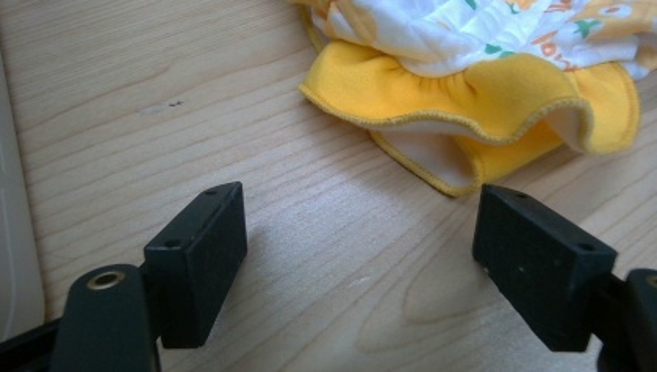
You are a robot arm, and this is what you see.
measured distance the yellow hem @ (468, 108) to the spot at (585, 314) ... 0.067 meters
